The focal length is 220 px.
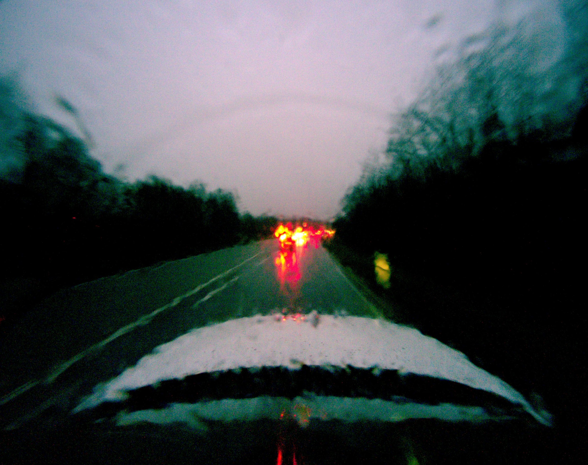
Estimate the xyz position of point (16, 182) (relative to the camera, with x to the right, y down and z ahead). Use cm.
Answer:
(-1643, -279, 1285)

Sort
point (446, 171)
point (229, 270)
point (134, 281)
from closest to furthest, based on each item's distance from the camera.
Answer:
1. point (134, 281)
2. point (229, 270)
3. point (446, 171)

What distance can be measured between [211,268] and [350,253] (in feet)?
31.8

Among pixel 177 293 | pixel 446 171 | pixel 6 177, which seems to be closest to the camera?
pixel 177 293

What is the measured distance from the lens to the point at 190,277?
25.7 ft

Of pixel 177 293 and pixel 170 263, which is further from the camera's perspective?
pixel 170 263

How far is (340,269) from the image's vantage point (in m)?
9.12

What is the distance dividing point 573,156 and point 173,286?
2093 centimetres

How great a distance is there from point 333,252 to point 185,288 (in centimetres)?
1199

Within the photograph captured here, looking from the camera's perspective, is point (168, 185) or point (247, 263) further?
point (168, 185)

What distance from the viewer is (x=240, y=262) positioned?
11461mm

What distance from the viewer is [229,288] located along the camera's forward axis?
20.2ft

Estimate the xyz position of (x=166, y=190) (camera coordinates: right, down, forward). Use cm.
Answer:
(-1342, -411, 2245)

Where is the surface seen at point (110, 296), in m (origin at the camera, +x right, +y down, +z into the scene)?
(-4.59, 1.57, 5.39)

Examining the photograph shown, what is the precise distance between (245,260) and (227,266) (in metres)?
2.29

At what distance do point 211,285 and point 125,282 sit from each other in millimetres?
2652

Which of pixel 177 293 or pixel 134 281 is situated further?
pixel 134 281

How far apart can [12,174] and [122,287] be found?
13.7 m

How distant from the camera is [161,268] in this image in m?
9.53

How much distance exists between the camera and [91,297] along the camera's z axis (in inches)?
210

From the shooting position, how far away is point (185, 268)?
31.3 feet

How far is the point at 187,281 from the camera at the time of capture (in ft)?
23.3

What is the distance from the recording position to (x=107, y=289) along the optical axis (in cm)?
599
